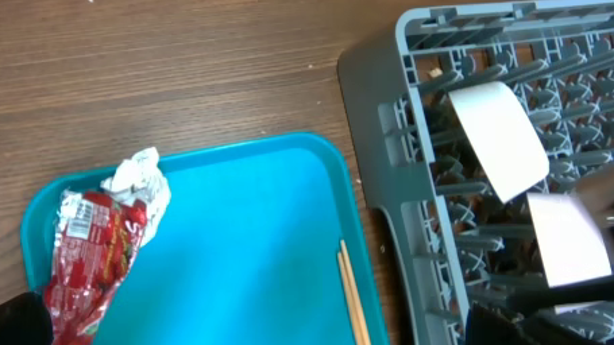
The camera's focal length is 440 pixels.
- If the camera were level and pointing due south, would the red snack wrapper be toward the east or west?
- east
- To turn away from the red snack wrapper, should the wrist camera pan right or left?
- right
